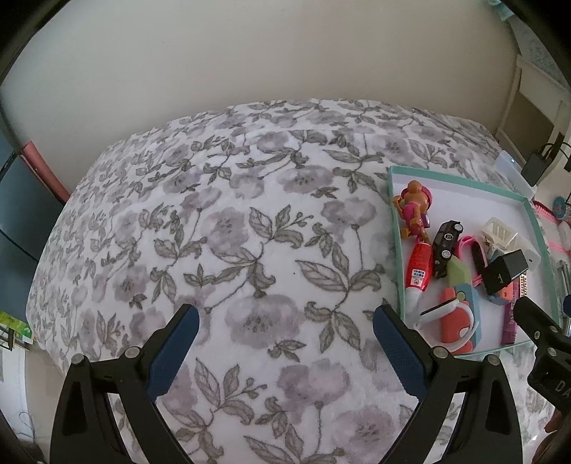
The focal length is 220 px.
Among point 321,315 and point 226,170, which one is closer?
point 321,315

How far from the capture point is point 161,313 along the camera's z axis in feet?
0.756

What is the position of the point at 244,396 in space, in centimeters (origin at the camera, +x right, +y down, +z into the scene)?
(-3.9, 14.7, 17.5)

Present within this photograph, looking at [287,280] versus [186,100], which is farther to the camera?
[186,100]

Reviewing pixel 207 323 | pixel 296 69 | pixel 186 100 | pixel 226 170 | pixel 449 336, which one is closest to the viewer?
pixel 449 336

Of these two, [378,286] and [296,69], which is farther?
[296,69]

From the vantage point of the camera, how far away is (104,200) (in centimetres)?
38.6

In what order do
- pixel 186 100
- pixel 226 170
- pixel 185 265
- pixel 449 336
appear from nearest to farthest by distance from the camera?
pixel 449 336, pixel 185 265, pixel 226 170, pixel 186 100

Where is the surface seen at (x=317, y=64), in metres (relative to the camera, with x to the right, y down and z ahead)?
(0.077, -0.425, 0.382)

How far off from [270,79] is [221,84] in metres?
0.135

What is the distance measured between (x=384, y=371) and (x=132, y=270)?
0.346 m

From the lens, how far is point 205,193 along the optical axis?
31.8cm

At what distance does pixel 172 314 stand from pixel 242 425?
5.86 inches

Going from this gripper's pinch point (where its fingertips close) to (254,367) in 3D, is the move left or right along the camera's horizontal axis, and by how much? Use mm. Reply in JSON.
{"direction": "left", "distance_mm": 29}

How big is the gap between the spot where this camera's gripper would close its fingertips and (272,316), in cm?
9.3

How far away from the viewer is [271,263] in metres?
0.244

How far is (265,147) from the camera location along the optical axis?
0.344 metres

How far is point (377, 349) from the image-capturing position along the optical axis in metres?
0.181

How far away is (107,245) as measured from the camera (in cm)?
30.7

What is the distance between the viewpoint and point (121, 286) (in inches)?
10.14

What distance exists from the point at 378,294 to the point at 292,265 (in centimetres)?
9.7

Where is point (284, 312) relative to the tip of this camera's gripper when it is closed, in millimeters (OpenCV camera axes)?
(1, 33, 84)

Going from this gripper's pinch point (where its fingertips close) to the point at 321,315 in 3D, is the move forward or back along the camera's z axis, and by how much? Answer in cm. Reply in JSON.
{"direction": "forward", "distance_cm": 7.8}

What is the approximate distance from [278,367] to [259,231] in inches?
6.25

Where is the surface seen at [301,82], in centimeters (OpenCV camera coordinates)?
(4.1, -39.7, 42.7)

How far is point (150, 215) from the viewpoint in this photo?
0.316 m

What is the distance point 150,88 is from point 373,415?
2.810 ft
